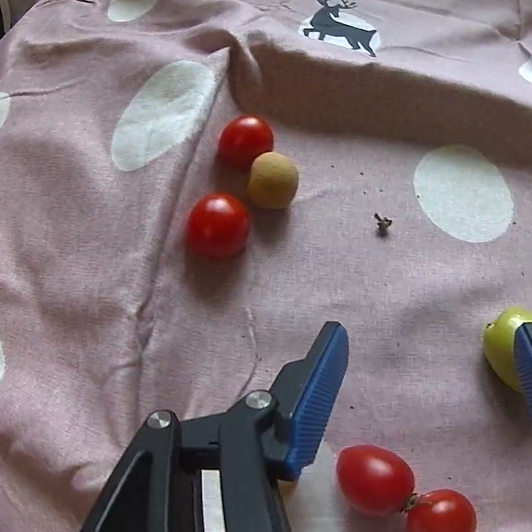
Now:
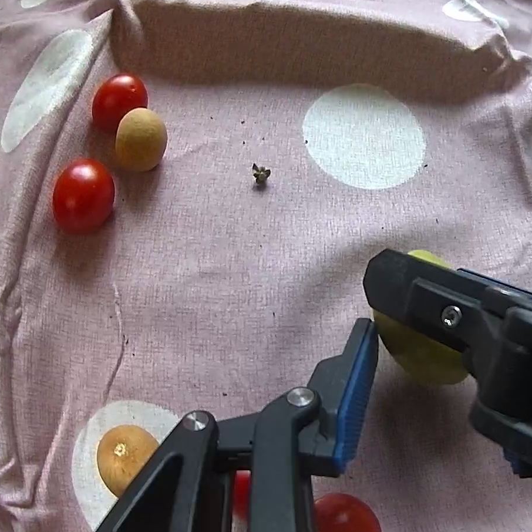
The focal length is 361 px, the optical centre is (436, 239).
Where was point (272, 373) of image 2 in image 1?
[395, 391]
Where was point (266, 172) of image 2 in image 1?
[388, 222]
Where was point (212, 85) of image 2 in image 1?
[329, 134]
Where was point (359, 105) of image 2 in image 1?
[458, 166]
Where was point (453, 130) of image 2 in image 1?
out of view
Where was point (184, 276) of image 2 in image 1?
[317, 306]
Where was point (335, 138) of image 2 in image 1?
[441, 195]
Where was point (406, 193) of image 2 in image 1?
[500, 247]
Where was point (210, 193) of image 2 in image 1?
[338, 235]
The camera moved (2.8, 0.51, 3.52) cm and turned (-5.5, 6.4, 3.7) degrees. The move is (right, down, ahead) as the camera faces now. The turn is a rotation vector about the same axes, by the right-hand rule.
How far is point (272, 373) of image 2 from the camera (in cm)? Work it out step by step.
Same point in image 1: (395, 391)
Lens distortion: too large to triangulate
Depth: about 11.3 cm
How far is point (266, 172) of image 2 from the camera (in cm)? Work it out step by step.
Same point in image 1: (388, 222)
Lens distortion: too large to triangulate
Depth: about 14.1 cm
